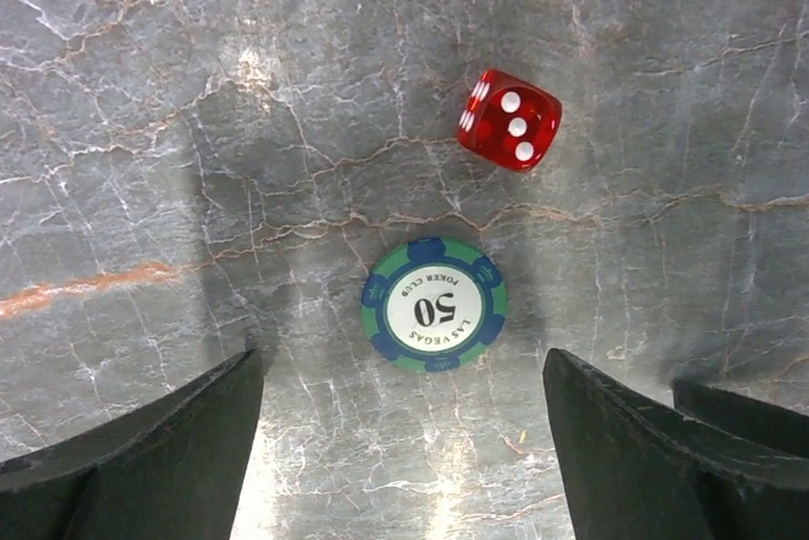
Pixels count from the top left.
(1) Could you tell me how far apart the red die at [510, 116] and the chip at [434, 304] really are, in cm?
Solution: 5.4 cm.
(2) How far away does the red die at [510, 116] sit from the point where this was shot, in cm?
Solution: 11.0 cm.
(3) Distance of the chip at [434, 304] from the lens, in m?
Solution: 0.144 m.
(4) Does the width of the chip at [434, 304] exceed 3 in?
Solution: No.
